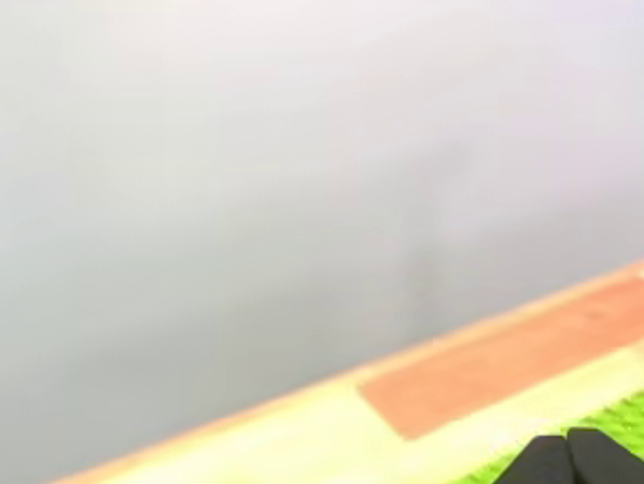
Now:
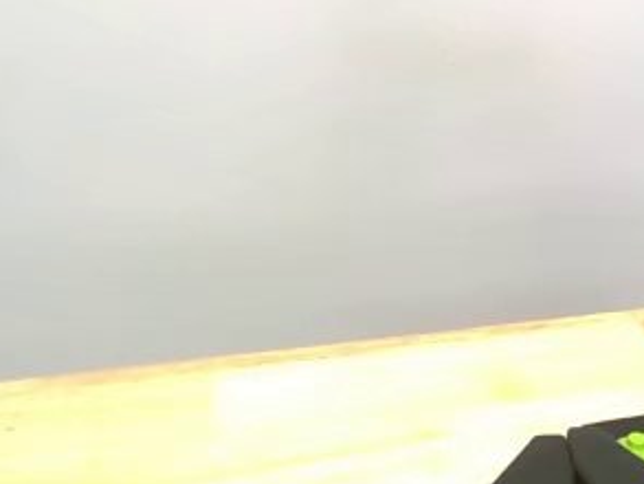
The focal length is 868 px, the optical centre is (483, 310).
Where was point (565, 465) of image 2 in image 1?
on the gripper
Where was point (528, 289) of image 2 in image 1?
[252, 302]
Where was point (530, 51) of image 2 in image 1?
[208, 73]
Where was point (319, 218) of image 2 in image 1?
[12, 279]
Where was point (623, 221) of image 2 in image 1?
[333, 219]
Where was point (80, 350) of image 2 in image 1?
out of view
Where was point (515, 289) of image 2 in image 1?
[239, 304]
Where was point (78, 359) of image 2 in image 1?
out of view
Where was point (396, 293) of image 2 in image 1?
[115, 335]
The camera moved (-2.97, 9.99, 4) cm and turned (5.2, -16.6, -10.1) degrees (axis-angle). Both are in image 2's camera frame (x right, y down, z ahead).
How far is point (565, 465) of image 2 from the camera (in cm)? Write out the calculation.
Same point in image 1: it moves with the camera, so can't triangulate
Estimated depth ~ 9.3 cm
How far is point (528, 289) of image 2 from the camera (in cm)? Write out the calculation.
Same point in image 1: (252, 302)
Lens distortion: small
Corrected for the turn = (252, 302) rotated by (-5.2, 16.6, 10.1) degrees = (505, 363)
Disparity in y = 363 - 289 = 74 px
Pixels from centre = 363 - 310 = 53 px
Depth = (focal length * move down - pixels from centre * move ahead) / disparity = (868 * 9.99 - 53 * 4) / 74 = (8671.32 - 212) / 74 = 8459.32 / 74 = 114.3 cm
